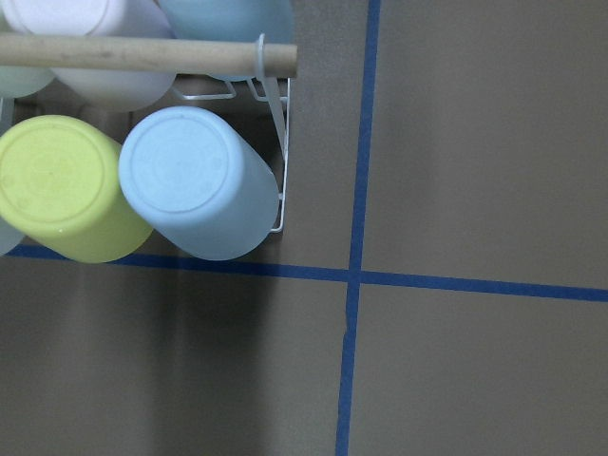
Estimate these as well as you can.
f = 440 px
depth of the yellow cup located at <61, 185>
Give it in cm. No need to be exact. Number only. 20
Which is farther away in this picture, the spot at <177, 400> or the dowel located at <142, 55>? spot at <177, 400>
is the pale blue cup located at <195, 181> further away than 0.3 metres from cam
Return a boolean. false
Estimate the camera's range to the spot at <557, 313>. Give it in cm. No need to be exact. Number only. 35
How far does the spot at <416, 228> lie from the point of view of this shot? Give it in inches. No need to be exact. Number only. 14
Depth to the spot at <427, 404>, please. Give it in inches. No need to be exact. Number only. 14
